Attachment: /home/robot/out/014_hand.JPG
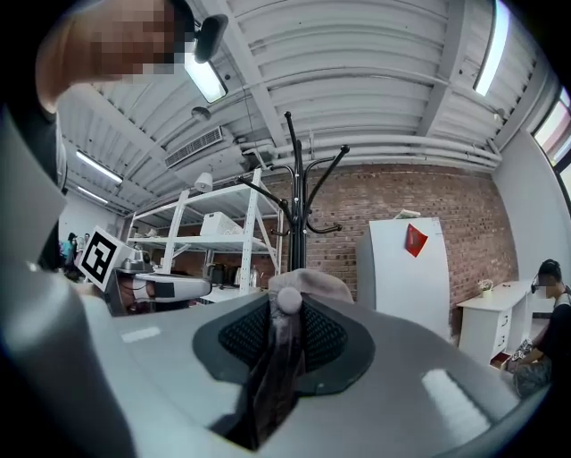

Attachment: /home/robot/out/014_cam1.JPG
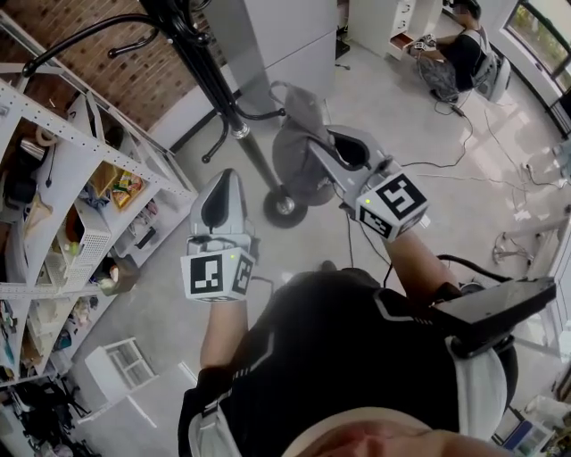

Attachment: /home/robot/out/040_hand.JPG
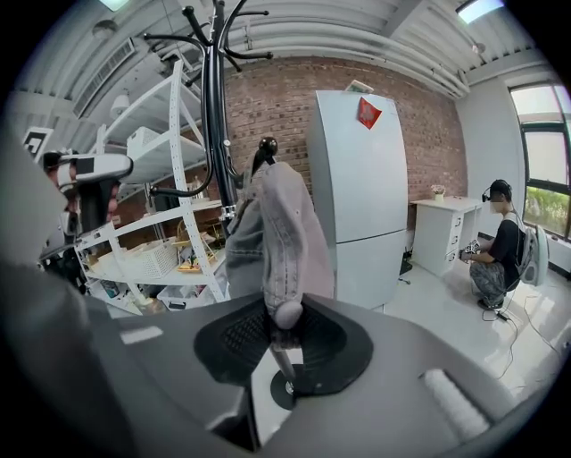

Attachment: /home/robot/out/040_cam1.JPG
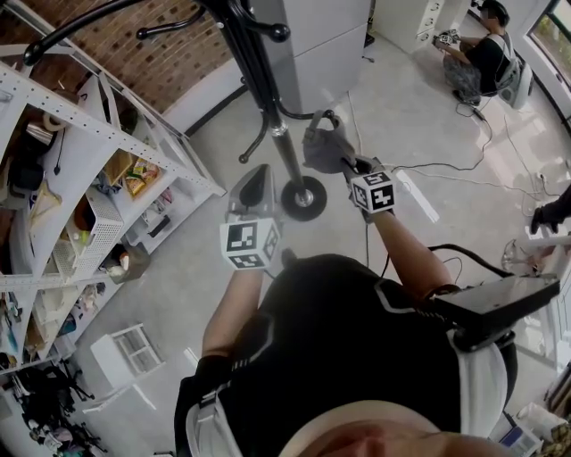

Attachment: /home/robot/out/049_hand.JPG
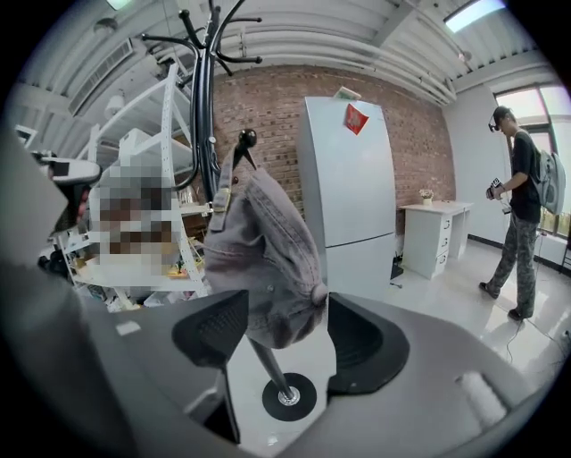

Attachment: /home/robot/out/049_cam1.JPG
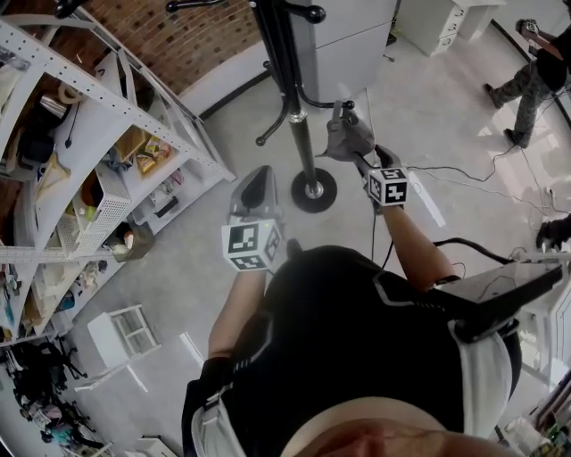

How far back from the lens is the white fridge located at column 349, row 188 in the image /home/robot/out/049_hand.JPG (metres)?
0.66 meters
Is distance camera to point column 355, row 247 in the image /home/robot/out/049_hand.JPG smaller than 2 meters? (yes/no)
yes
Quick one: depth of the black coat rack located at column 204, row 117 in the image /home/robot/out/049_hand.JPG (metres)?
0.18 meters
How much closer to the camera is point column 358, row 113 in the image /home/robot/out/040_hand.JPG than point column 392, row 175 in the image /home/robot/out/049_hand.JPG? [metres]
0.14 meters
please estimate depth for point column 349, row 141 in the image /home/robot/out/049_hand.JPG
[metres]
0.61 meters
